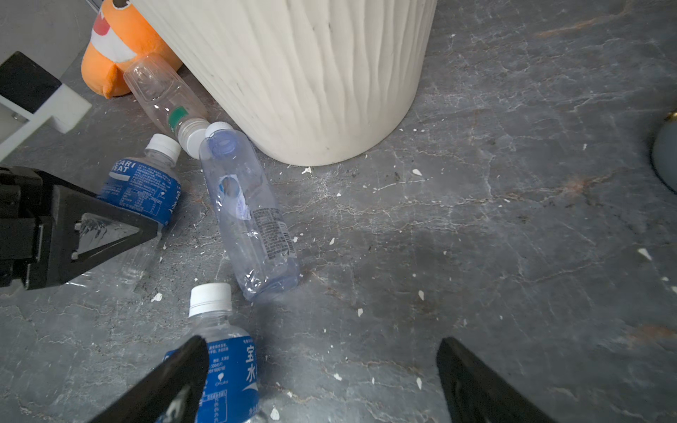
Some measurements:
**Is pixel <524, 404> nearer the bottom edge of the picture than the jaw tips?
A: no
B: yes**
B

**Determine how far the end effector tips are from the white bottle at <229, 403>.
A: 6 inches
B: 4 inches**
B

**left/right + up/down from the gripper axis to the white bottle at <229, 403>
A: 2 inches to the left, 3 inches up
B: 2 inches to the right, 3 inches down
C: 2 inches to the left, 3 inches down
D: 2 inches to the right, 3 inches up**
C

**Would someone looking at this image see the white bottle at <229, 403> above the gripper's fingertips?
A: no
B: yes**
A

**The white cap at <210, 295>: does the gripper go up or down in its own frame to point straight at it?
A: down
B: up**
A

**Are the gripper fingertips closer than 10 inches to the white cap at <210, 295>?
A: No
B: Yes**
B

